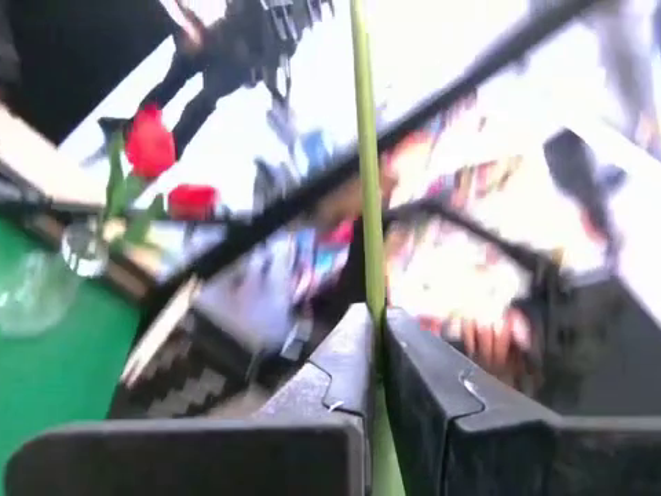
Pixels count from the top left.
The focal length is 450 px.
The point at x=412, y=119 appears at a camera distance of 521 millimetres.
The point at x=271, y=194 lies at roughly 575 millimetres from the camera.
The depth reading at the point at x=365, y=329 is 89 millimetres.
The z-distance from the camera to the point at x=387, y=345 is 89 millimetres.
